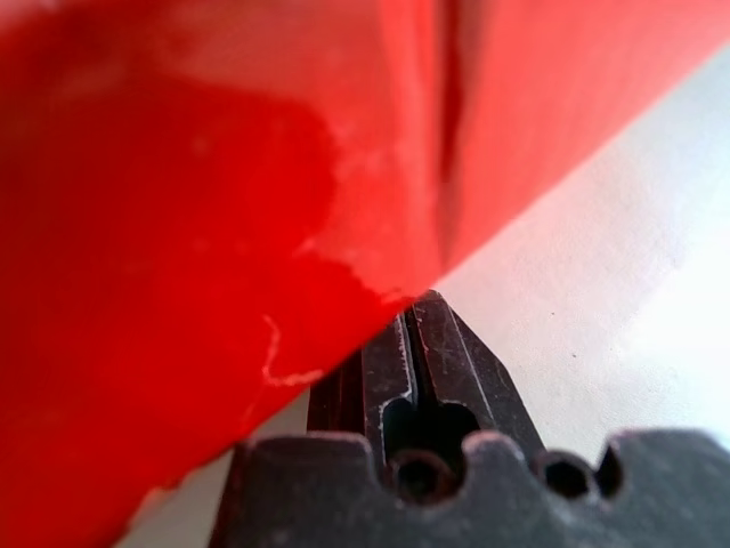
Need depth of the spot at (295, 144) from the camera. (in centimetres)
9.6 centimeters.
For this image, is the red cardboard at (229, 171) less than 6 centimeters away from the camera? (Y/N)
N.
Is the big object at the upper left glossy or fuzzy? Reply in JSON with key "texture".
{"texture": "glossy"}
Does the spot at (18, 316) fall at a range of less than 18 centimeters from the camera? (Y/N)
Y.
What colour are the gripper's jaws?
black
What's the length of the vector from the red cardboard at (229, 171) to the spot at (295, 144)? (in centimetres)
1.5 centimeters.
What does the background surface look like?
a plain, pale surface
